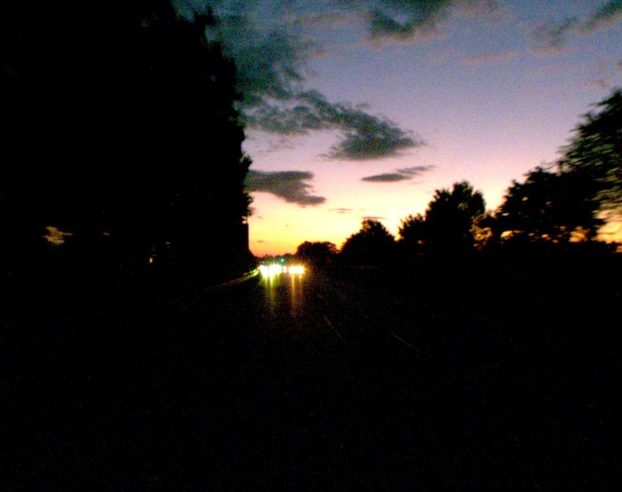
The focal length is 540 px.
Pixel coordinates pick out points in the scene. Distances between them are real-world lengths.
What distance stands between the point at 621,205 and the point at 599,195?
1.66m

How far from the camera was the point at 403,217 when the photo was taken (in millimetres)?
78141

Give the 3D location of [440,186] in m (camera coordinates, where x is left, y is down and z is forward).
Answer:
(-15.70, -7.12, 66.63)

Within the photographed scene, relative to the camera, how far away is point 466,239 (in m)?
62.9

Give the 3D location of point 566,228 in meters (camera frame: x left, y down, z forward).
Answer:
(-18.74, -1.25, 40.38)

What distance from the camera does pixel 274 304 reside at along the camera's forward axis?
21.5 m

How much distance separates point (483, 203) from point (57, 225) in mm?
56713

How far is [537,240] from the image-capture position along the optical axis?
49.4 meters

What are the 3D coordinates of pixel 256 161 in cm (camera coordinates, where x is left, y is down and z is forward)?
(405, -605, 3886)

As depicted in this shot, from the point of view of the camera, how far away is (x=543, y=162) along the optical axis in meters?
38.1

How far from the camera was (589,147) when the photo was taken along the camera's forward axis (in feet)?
103

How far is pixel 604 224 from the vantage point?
3858 centimetres

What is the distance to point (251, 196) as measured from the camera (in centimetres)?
3248

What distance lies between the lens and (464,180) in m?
65.9
